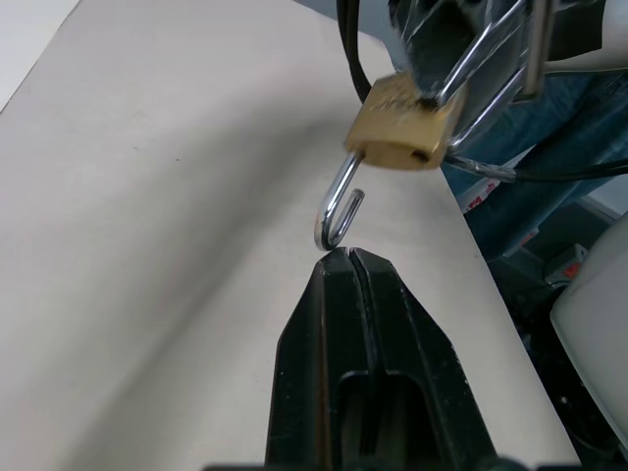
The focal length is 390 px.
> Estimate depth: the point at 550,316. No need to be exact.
0.27 m
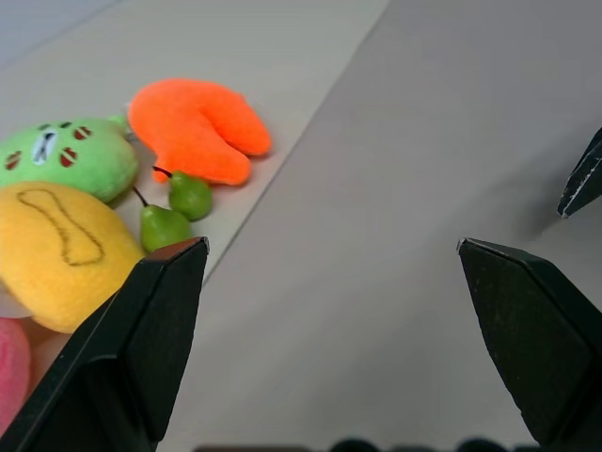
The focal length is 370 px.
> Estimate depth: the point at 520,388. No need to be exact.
0.08 m
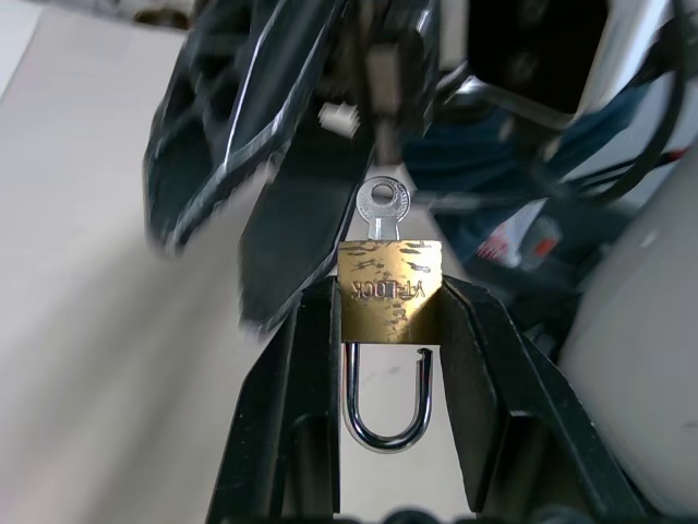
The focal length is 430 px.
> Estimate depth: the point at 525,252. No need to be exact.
0.92 m
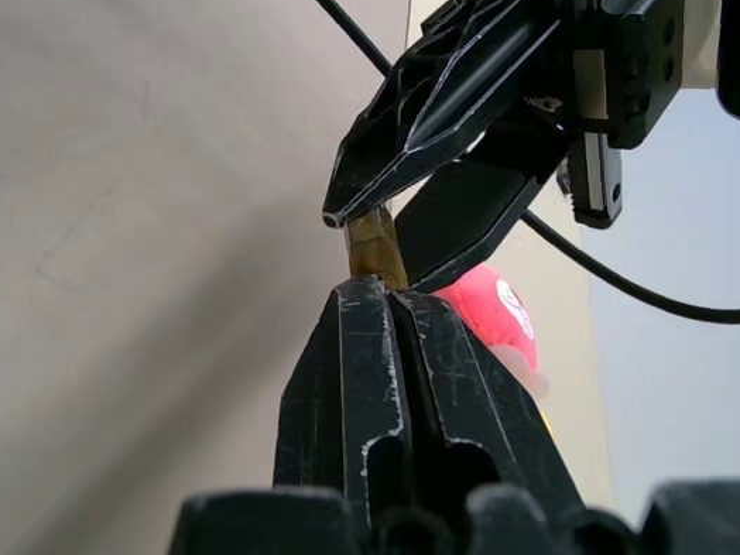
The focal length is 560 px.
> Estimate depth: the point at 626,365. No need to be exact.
0.57 m
